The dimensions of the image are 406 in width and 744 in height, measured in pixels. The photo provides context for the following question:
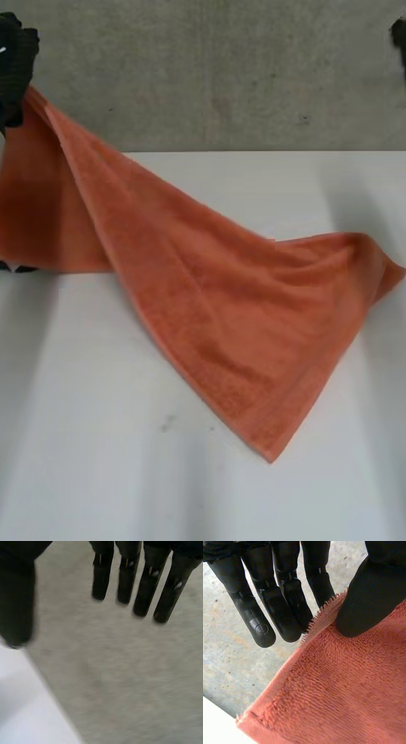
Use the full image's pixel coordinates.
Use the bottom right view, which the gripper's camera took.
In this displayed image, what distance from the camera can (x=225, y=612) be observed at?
1.918 ft

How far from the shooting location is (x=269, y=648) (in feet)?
1.824

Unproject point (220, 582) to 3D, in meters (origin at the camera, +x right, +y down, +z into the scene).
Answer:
(-0.300, -0.213, 0.596)

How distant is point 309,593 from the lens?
1.827 ft

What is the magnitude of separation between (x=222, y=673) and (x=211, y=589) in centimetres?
30.0

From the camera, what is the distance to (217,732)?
1.703 ft

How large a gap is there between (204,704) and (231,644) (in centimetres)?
21.8

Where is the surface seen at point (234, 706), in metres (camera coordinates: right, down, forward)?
(-0.233, 0.212, 0.554)

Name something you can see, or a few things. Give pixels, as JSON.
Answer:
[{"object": "towel", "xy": [376, 693]}]

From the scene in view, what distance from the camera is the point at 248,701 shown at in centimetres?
54.9

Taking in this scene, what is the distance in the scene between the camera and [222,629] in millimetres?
580

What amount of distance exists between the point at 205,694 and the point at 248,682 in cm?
15.8

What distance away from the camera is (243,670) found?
56.0 cm

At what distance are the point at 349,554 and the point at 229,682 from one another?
592mm

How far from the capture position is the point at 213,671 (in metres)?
0.572
